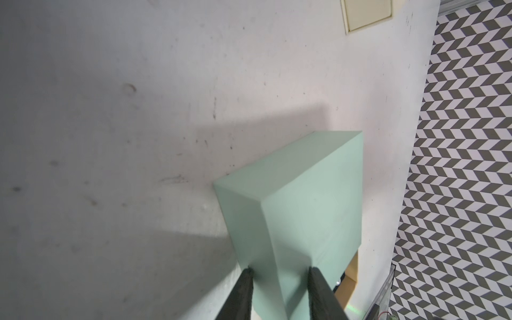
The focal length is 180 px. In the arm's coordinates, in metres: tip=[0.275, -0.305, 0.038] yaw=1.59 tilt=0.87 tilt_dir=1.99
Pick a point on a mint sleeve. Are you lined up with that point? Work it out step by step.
Mint sleeve: pixel (304, 194)
Where the gripper would land if lowered straight down: (267, 269)
Offset right in the picture ≈ 0.008 m
Offset up in the picture ≈ 0.041 m
Picture right, in the arm's axes = (cos(yaw), sin(yaw)) = (cos(1.59), sin(1.59)) = (-0.019, 1.000)
Picture up, in the arm's axes = (-sin(yaw), cos(yaw)) = (-1.000, -0.019)
Move = offset right × picture right + offset up × picture up = 0.008 × (-0.019, 1.000) + 0.041 × (-1.000, -0.019) = (-0.041, 0.007) m
Goal = tip + move = (0.275, -0.305) + (-0.041, 0.007) = (0.234, -0.298) m
Length of the move = √((-0.041)² + 0.007²) = 0.042 m
Lined up (within 0.02 m)? 0.042 ≥ 0.02, so no
